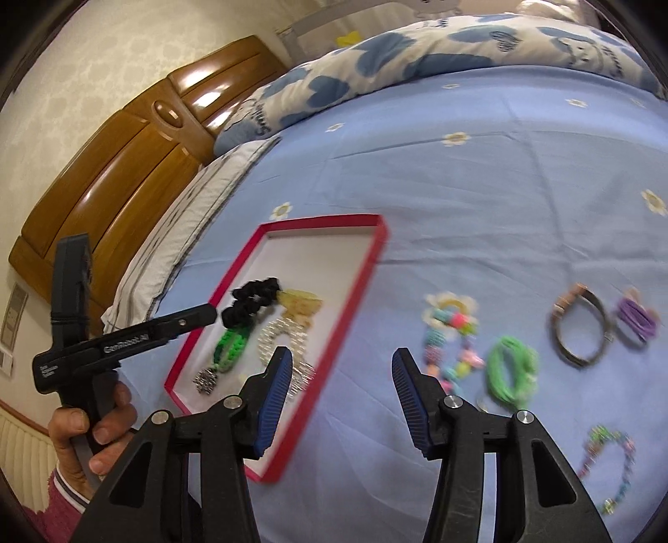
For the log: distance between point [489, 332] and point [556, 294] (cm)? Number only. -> 7.2
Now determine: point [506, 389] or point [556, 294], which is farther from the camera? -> point [556, 294]
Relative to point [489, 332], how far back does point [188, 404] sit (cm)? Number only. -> 9.1
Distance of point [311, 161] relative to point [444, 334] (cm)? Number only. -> 45.5
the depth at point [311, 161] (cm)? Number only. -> 49.9
